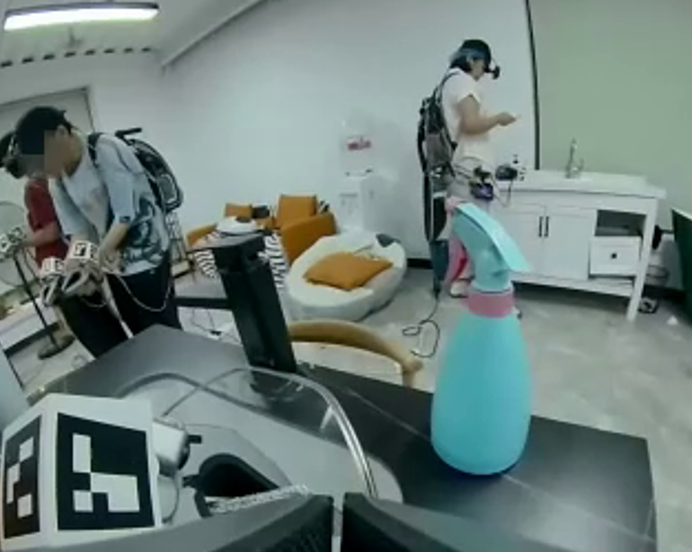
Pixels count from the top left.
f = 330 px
which is nearer, point column 310, row 405 or point column 604, row 425
Answer:
Point column 310, row 405.
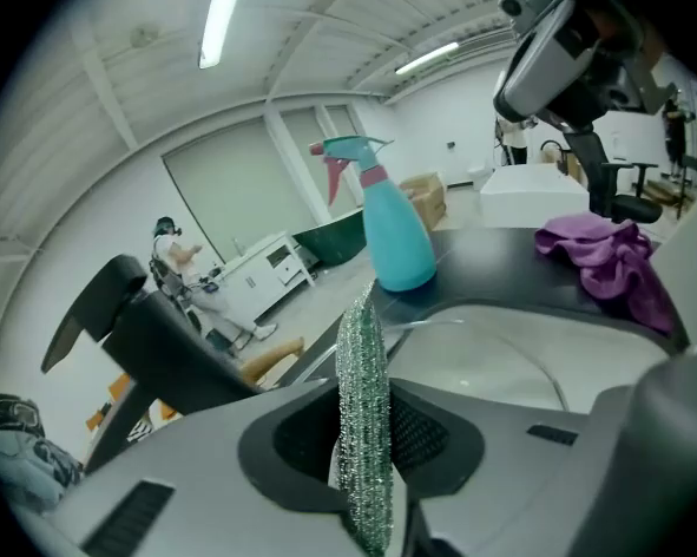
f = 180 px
which is nearer, point column 211, row 208 or the spray bottle at column 398, row 240
Answer:
The spray bottle at column 398, row 240.
